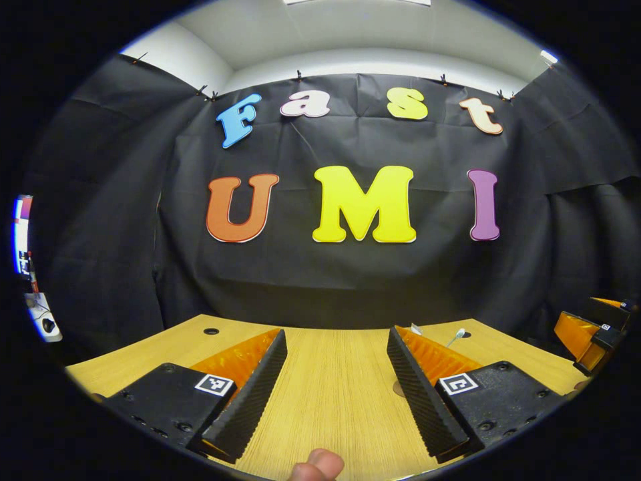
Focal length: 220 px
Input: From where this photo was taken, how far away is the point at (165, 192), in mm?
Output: about 551 mm
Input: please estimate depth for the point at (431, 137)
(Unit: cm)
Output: about 46.7 cm
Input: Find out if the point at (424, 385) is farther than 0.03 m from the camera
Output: yes
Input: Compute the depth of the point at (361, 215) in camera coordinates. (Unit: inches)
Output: about 19.6 in
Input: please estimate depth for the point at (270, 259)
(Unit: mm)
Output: about 532 mm
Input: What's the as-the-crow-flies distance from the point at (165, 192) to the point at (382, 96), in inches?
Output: about 30.4 in
